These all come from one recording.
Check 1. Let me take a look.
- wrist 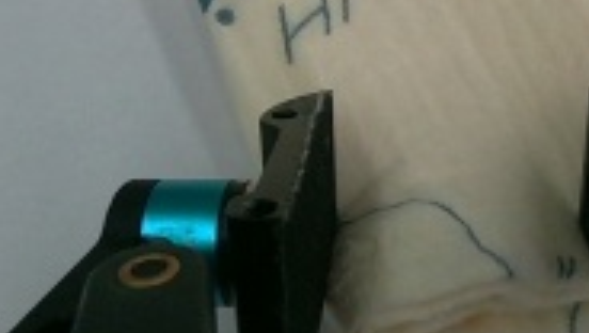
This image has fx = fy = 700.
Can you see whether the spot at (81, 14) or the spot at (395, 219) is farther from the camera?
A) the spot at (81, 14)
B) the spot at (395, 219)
A

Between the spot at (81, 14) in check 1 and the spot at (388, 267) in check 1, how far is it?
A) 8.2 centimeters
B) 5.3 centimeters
A

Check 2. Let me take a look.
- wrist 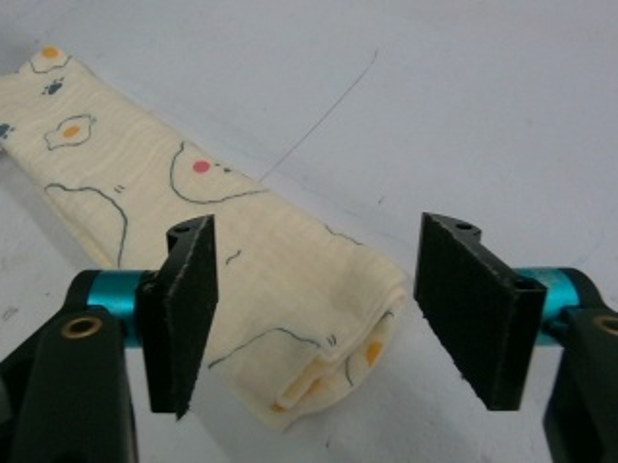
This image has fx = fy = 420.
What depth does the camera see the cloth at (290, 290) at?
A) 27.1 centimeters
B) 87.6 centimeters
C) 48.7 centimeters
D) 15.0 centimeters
D

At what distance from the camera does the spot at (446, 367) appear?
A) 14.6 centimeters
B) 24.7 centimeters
A

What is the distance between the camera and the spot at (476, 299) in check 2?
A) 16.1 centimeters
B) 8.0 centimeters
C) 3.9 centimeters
B

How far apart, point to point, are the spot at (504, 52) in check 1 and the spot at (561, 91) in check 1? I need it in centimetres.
1.1 centimeters

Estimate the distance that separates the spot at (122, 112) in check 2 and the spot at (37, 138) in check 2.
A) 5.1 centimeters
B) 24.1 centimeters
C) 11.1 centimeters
A

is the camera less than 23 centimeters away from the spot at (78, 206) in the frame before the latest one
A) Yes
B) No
A

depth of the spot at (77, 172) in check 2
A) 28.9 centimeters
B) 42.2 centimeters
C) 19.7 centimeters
C

